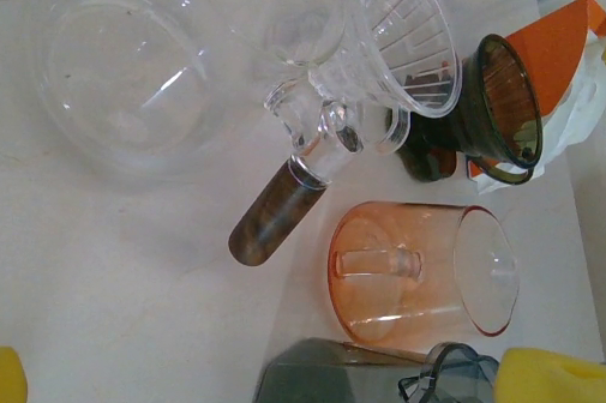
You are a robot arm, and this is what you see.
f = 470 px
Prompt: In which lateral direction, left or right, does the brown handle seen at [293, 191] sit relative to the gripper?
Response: right

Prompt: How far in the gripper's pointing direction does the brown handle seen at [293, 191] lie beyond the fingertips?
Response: 10.2 centimetres

